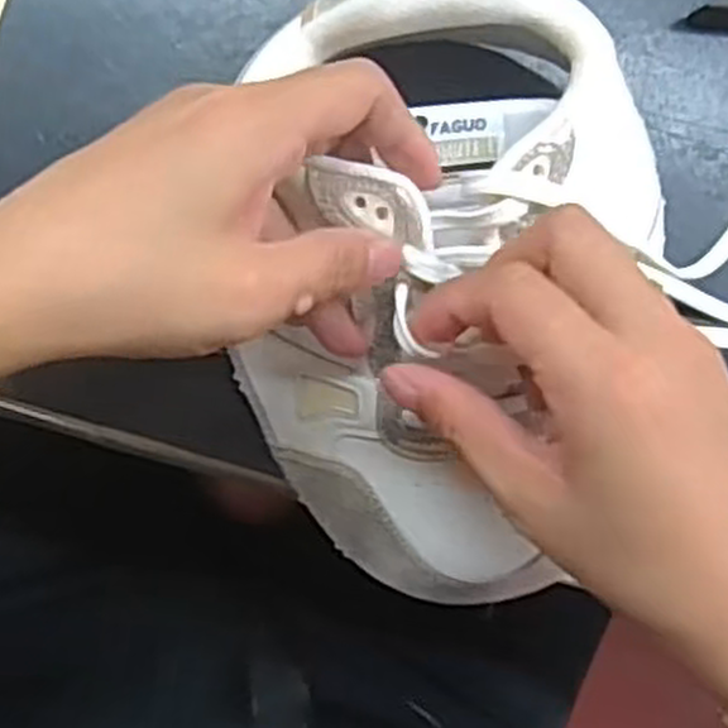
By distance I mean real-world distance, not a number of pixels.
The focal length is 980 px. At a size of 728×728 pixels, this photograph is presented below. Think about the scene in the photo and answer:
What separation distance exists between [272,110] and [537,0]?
97mm

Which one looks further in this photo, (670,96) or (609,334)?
(670,96)

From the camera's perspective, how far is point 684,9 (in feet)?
1.187

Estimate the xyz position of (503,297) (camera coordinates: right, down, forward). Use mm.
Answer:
(37, -18, 260)

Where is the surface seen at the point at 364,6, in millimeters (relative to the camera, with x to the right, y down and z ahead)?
(0, -101, 273)

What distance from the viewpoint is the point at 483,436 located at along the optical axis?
0.278m

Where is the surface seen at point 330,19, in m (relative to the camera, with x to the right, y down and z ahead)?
(-0.010, -0.100, 0.280)

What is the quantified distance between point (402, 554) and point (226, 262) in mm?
149

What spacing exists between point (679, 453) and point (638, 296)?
0.133 feet

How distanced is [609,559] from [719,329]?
0.132 meters

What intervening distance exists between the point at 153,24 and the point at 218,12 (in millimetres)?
23

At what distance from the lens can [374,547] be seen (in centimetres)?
35.0

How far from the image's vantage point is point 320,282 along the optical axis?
25.8 cm

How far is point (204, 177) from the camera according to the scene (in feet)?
0.768

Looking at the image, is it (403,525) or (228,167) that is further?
(403,525)

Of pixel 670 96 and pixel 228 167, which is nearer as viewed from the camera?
pixel 228 167

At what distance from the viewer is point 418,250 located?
295 millimetres

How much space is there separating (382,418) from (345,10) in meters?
0.129

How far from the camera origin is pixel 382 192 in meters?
0.285

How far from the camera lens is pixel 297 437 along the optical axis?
33.8 cm

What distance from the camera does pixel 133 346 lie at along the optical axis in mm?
240
